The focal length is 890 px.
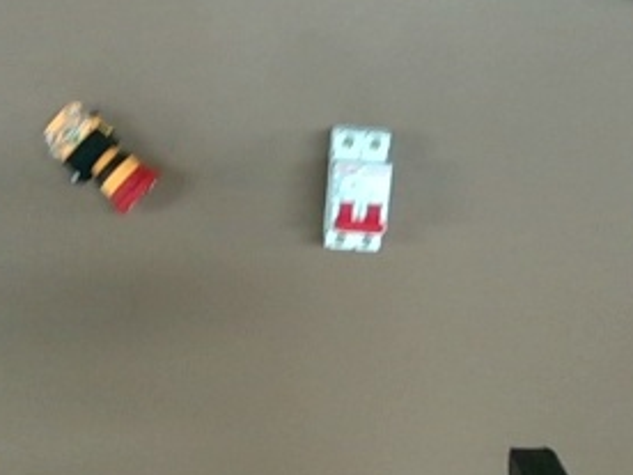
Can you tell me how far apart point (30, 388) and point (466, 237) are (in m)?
0.33

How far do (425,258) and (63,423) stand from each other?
0.946 ft

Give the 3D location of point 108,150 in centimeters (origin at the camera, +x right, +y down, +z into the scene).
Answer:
(-13.7, -5.8, 58.3)

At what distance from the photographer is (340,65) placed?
0.60m

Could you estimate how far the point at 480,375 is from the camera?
2.158 feet

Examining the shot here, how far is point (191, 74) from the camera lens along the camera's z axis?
59.9 centimetres

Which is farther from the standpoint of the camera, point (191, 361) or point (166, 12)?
point (191, 361)

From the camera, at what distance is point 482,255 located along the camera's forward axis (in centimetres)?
63.6

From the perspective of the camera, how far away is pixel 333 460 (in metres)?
0.67

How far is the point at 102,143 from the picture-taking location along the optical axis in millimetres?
581

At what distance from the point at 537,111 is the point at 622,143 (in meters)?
0.07

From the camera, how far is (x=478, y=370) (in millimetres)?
657

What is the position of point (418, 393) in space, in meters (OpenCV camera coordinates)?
(0.074, 0.111, 0.660)

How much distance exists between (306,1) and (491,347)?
28.0 centimetres

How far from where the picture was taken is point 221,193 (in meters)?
0.62

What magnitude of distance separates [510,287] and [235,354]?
20.2cm

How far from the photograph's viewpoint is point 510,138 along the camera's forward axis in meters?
0.62

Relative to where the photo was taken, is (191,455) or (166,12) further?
(191,455)

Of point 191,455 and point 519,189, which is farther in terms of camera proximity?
point 191,455

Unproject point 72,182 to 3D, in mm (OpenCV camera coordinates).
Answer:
(-170, -39, 615)

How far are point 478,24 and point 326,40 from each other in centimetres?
10.4
